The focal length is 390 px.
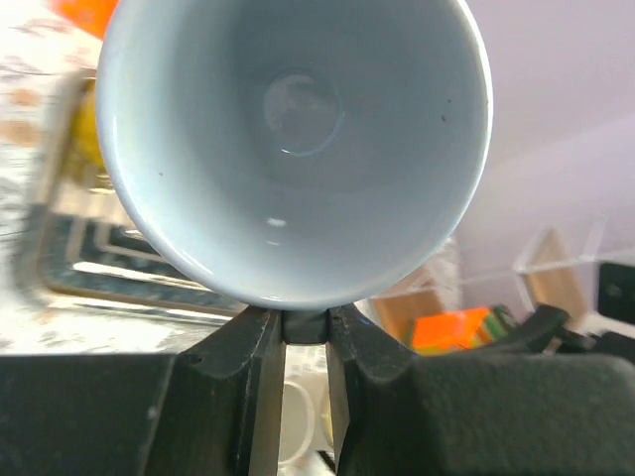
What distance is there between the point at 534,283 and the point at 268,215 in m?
0.47

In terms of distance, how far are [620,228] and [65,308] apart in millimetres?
901

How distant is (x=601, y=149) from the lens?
0.76m

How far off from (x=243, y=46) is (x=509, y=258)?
2.830ft

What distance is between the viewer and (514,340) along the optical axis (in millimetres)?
258

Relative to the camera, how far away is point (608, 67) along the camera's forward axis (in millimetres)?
636

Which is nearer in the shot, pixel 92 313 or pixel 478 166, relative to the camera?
pixel 478 166

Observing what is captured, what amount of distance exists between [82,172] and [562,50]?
0.70 meters

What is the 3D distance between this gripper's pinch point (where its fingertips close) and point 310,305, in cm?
4.9

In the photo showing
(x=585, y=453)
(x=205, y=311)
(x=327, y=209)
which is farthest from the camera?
(x=205, y=311)

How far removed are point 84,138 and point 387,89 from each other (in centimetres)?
37.2

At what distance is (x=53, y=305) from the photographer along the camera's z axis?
0.35 meters

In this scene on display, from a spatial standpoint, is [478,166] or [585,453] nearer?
[585,453]

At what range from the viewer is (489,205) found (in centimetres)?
89.7

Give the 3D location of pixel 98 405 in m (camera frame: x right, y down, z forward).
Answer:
(-0.017, 0.013, 0.031)

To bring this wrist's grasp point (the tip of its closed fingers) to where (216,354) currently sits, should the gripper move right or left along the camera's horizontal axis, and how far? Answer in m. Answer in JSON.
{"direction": "left", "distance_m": 0.017}

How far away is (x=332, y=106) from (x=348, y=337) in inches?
3.86

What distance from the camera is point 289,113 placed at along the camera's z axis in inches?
6.06

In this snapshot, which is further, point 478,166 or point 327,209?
point 327,209

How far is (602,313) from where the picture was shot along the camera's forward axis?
0.906 ft

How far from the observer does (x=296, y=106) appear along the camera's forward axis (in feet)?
0.50

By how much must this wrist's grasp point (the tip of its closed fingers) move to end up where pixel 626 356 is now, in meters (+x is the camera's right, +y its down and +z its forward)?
(0.193, 0.051, 0.083)

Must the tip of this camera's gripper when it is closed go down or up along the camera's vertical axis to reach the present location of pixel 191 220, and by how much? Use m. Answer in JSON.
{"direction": "up", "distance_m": 0.024}

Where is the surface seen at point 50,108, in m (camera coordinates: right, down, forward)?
(-0.263, -0.135, 0.390)

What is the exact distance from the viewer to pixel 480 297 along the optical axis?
86.3cm

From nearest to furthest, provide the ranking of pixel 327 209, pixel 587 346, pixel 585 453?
pixel 585 453 < pixel 327 209 < pixel 587 346

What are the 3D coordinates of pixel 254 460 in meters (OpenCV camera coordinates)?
(-0.010, 0.039, 0.068)
